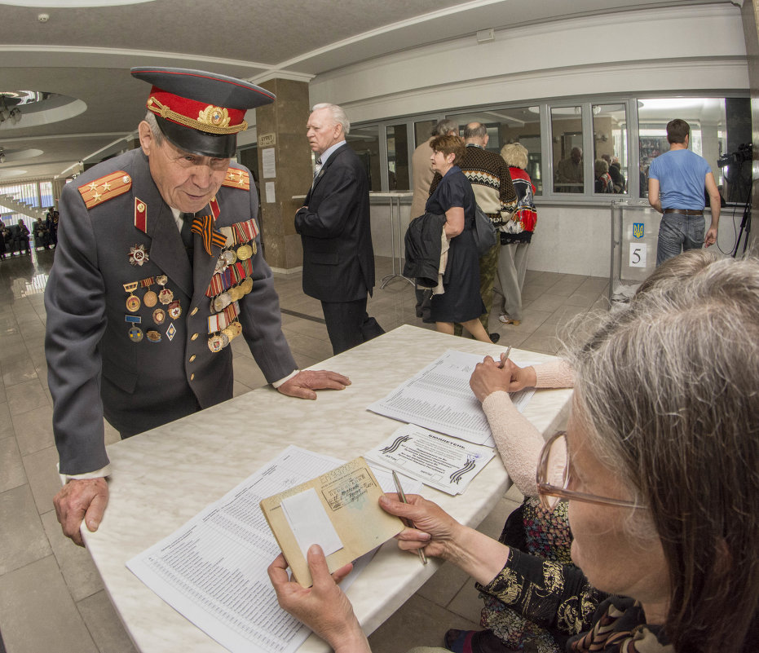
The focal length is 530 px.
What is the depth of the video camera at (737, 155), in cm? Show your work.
Edge pixels: (717, 161), (752, 154)
Physical size ≈ 37.0 cm
Size in the image = √((752 - 717)² + (161 - 154)²) = 36 px
Depth = focal length × physical size / size in the image = 530 × 37.0 / 36 = 544.7 cm
